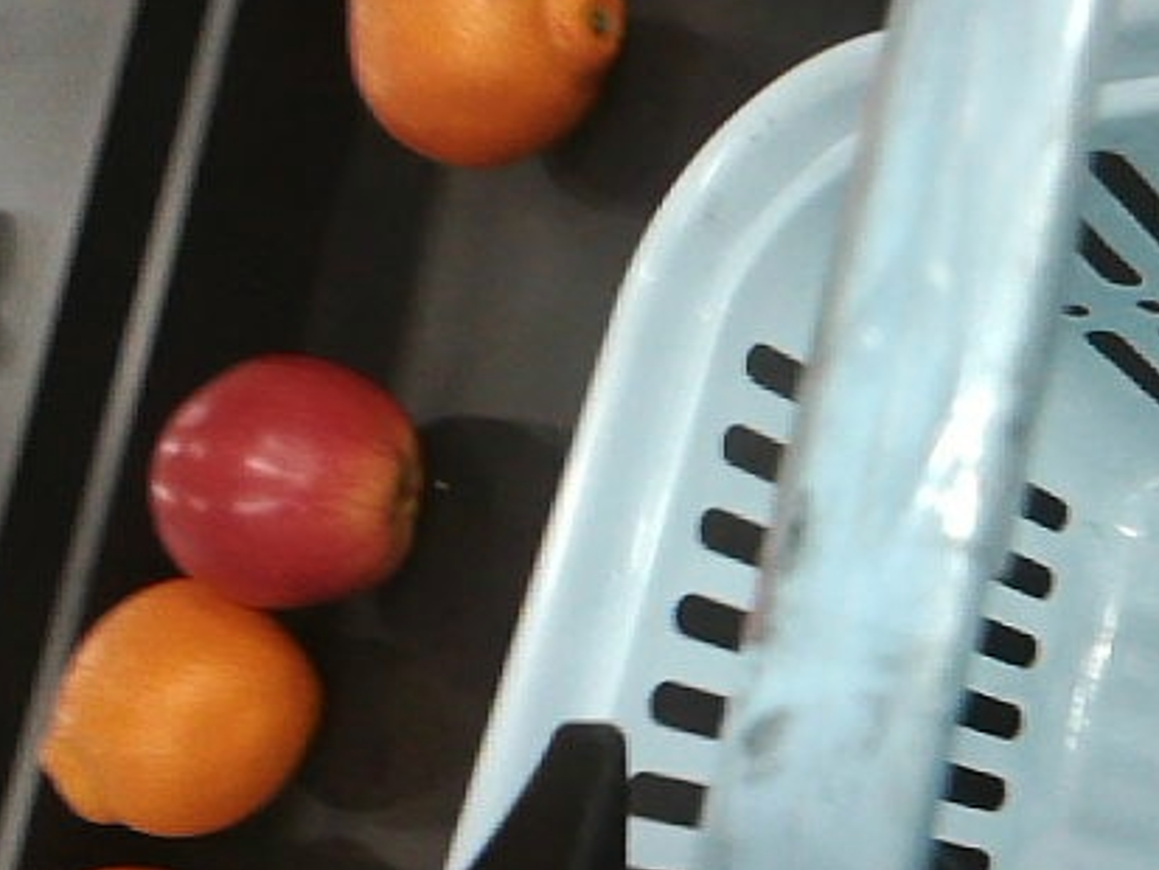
[request] Jaw opening for the bright pink-red apple seen at (287, 467), in centimeters?
[reply] 9.2 centimeters
[request] In this picture, how far from the camera is the bright pink-red apple seen at (287, 467), in centimeters?
[reply] 47.1 centimeters
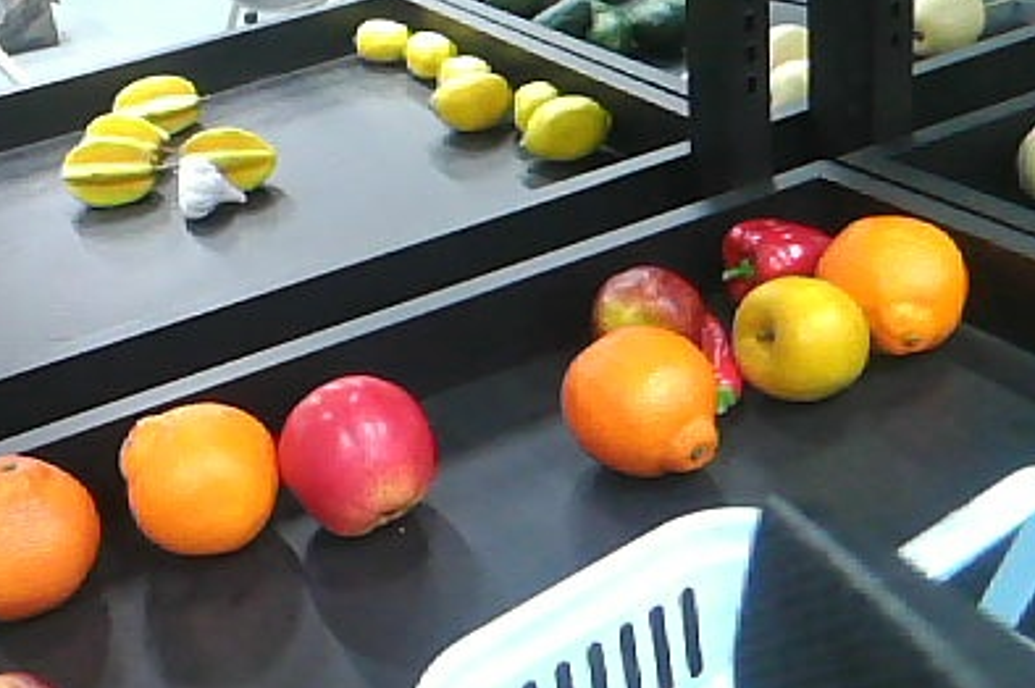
[request] In this picture, how far from the camera is the bright pink-red apple seen at (355, 445), in centimeters?
[reply] 75.2 centimeters
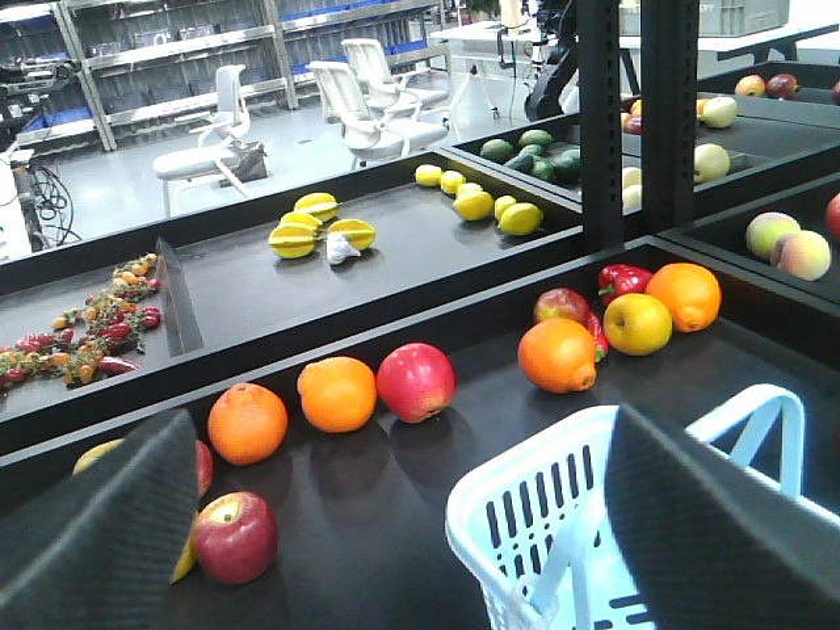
[request] In this picture, how far from the camera is the bright pink-red apple seen at (415, 377), in centimeters?
[reply] 75.3 centimeters
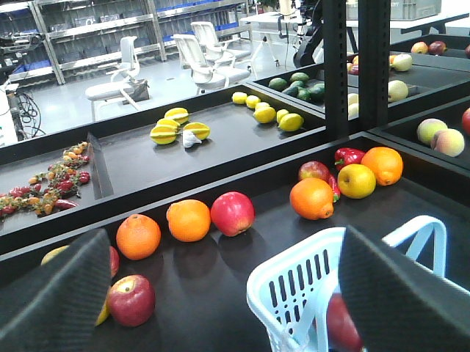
[request] In this picture, how far from the camera is the orange seen at (139, 234), in centimeters?
[reply] 74.0 centimeters
